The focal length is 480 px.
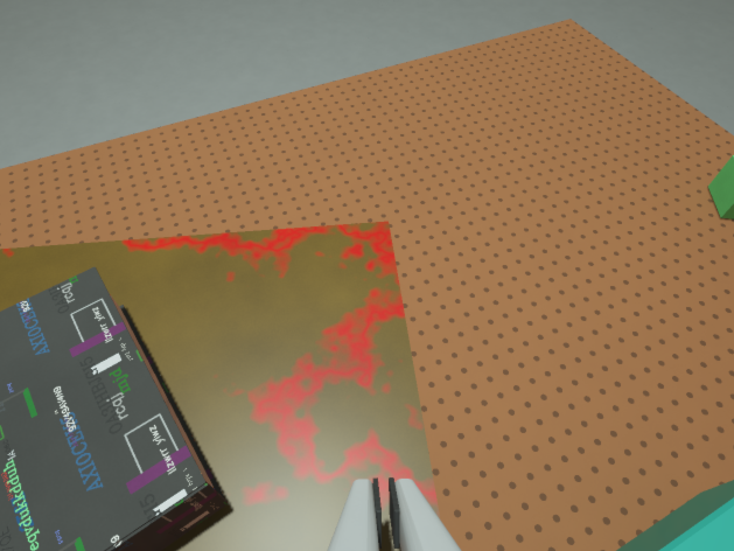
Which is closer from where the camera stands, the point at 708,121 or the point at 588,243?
the point at 588,243

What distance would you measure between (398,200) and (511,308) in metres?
0.101

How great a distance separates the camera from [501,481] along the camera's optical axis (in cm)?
21.4

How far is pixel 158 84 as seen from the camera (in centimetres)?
193.6

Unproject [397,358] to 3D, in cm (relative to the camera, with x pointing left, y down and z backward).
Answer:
(-1.5, 4.3, -24.6)

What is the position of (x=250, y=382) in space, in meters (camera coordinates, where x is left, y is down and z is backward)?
(0.058, 0.053, -0.237)

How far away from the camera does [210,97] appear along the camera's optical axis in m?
1.889

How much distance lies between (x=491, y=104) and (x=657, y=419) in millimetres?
249

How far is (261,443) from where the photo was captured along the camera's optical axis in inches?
8.66

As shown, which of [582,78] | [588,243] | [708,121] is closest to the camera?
[588,243]

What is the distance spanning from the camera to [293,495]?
20.7 centimetres

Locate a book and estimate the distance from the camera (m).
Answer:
(56,453), 0.181 m

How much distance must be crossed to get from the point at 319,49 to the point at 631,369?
2.137 meters

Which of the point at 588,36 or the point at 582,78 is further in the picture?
the point at 588,36

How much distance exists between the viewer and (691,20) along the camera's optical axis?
7.412 feet

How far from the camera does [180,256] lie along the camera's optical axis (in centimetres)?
28.3

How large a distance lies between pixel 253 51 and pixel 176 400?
214.8 centimetres

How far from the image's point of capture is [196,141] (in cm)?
34.7
